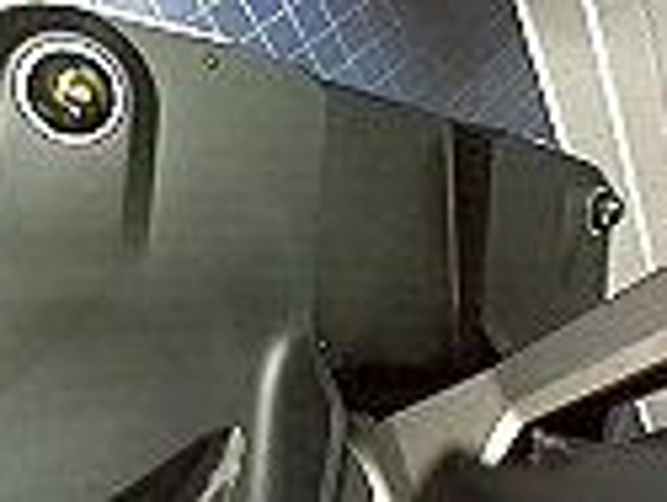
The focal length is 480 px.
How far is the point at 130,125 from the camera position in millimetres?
265

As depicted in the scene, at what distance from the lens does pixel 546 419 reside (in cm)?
25.2

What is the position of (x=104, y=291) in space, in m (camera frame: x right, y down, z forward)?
(-0.130, 0.023, 0.260)

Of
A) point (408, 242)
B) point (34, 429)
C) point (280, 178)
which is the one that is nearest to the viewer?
point (34, 429)

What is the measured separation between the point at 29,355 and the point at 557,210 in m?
0.492

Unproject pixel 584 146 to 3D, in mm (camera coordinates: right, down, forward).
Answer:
(478, -199, 966)

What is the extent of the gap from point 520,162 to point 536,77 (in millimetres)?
531

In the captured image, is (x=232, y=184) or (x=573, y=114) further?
(x=573, y=114)

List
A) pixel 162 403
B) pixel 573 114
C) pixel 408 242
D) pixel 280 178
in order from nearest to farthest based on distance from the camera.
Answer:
pixel 162 403 → pixel 280 178 → pixel 408 242 → pixel 573 114

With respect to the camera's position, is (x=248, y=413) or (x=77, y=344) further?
(x=248, y=413)

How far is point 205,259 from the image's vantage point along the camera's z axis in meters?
0.296

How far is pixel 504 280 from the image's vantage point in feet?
1.531

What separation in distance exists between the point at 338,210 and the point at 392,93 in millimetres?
395

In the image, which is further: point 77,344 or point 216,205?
point 216,205

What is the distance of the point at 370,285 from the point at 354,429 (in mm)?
135

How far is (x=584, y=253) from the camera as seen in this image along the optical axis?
0.550m

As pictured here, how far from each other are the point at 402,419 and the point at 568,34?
82.5 cm

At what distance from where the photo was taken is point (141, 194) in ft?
0.891

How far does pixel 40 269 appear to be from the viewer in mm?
241

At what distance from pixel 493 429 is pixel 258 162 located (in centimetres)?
21.3

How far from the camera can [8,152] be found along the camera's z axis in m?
0.230

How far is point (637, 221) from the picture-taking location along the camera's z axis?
0.994 m

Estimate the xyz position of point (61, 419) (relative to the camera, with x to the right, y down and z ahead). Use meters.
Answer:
(-0.149, 0.092, 0.247)
